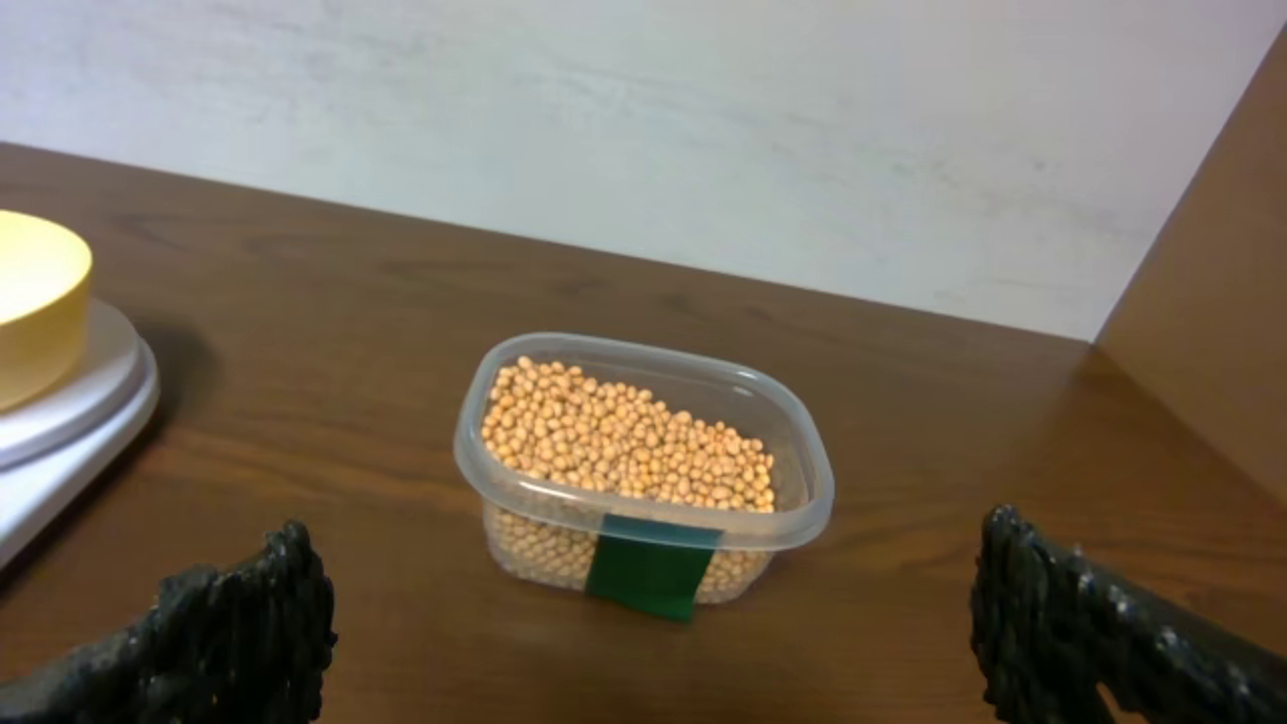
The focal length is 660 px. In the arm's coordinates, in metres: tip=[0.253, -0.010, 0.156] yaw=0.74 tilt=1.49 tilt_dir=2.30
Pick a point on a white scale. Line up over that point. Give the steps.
White scale: at (69, 429)
Where the gripper would land: below the image
Error right in the image ≈ -0.215 m
Error up in the image ≈ 0.149 m
Image right, in the arm's axes = (cos(yaw), sin(yaw)) = (cos(0.74), sin(0.74)) = (0.738, 0.674)
Image up, in the arm's axes = (-sin(yaw), cos(yaw)) = (-0.674, 0.738)
Move = error right * image right + error up * image up = -0.215 * (0.738, 0.674) + 0.149 * (-0.674, 0.738) = (-0.259, -0.035) m
Target = tip + move = (0.253, -0.010) + (-0.259, -0.035) = (-0.006, -0.045) m
Distance to move = sqrt((-0.259)^2 + (-0.035)^2) = 0.261 m
Lined up before the move (within 0.02 m)? 0.261 >= 0.02, so no
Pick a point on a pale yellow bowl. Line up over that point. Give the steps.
Pale yellow bowl: at (47, 260)
Where the gripper would land: below the image
Error right in the image ≈ -0.250 m
Error up in the image ≈ 0.199 m
Image right, in the arm's axes = (cos(yaw), sin(yaw)) = (cos(0.74), sin(0.74)) = (0.738, 0.674)
Image up, in the arm's axes = (-sin(yaw), cos(yaw)) = (-0.674, 0.738)
Move = error right * image right + error up * image up = -0.250 * (0.738, 0.674) + 0.199 * (-0.674, 0.738) = (-0.319, -0.022) m
Target = tip + move = (0.253, -0.010) + (-0.319, -0.022) = (-0.066, -0.032) m
Distance to move = sqrt((-0.319)^2 + (-0.022)^2) = 0.320 m
Lined up before the move (within 0.02 m)? 0.320 >= 0.02, so no
